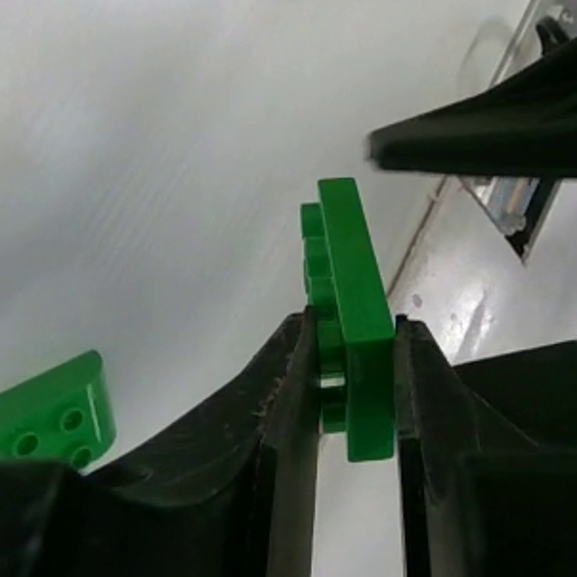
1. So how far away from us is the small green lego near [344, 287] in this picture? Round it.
0.15 metres
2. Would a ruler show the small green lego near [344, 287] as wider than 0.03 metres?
No
